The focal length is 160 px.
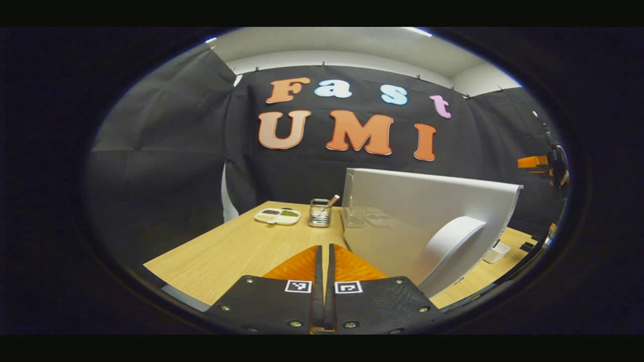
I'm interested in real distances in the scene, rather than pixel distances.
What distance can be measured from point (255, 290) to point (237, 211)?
1146mm

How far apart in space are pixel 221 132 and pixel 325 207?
2.902 ft

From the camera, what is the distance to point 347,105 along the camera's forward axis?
86.1cm

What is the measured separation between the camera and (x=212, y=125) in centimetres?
77.5

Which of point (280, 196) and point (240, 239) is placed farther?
point (280, 196)

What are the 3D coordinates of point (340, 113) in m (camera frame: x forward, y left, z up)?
(0.866, -0.107, 0.481)

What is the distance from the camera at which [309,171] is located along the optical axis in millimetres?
951

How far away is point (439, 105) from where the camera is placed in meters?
0.757

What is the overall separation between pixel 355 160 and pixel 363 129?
0.704 ft

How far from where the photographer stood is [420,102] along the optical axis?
79.1 centimetres

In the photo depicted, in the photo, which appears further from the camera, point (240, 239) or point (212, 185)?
point (212, 185)

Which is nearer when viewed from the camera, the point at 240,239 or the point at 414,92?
the point at 240,239

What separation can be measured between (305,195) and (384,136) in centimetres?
63.6

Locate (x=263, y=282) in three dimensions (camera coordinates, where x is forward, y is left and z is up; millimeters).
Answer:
(69, 33, -61)

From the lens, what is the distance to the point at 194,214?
0.698 metres

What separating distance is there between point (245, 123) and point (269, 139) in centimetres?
24.2

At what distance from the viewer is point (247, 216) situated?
0.607 m

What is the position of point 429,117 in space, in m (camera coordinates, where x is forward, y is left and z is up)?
(0.793, -0.697, 0.495)

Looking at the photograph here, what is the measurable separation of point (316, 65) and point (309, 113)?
0.472 m

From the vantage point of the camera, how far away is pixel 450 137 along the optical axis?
0.783m

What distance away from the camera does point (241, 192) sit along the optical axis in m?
1.005
